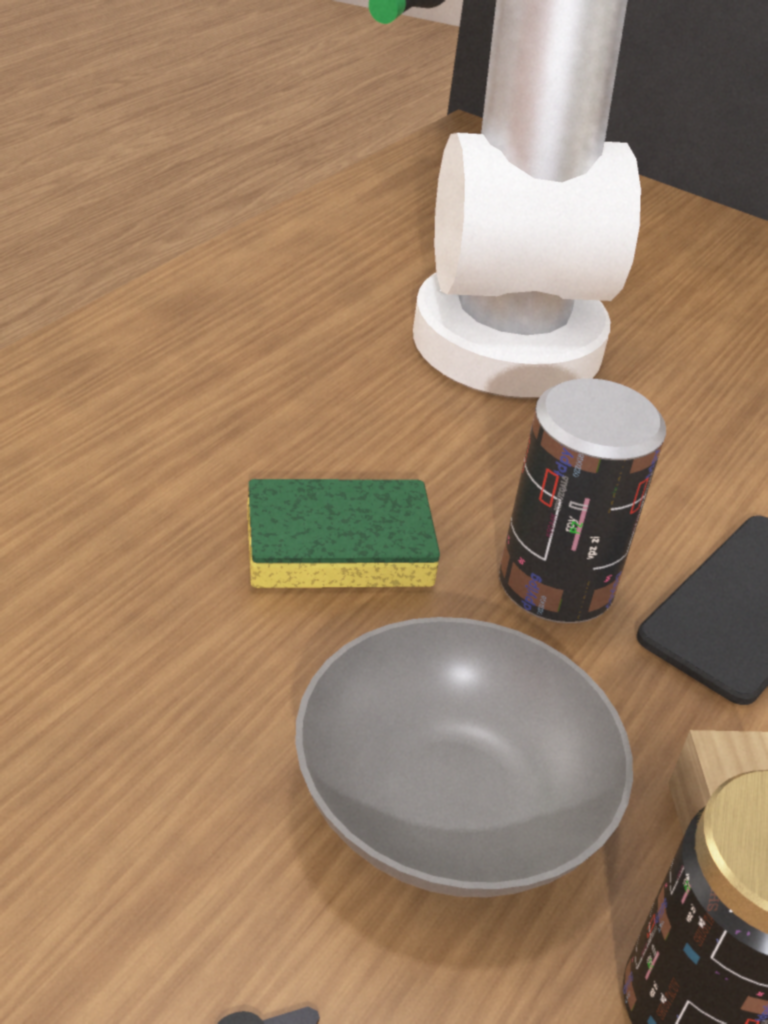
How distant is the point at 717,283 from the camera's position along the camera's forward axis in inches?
38.59

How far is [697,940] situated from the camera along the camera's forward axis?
0.431 m

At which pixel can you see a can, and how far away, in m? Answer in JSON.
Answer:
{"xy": [579, 498], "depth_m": 0.604}

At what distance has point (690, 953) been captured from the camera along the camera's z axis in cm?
43.7

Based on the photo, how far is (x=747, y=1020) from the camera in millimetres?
437

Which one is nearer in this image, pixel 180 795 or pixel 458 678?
pixel 180 795

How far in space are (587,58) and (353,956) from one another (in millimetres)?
526

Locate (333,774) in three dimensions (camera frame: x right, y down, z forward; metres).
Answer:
(-0.023, 0.119, 0.552)

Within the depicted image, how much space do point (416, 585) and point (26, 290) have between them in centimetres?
181.5

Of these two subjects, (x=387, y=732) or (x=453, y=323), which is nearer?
(x=387, y=732)

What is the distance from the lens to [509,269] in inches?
30.57

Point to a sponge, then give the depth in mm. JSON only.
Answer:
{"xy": [340, 533], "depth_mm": 665}

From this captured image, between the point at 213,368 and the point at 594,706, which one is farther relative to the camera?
the point at 213,368

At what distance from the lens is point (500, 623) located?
2.165 ft

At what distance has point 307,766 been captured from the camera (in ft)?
1.717

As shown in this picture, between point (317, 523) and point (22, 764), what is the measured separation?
0.665 feet

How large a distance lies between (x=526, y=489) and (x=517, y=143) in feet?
0.823

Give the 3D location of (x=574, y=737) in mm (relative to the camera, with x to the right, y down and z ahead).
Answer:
(90, 107, 576)

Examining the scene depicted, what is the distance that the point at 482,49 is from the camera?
1152 mm
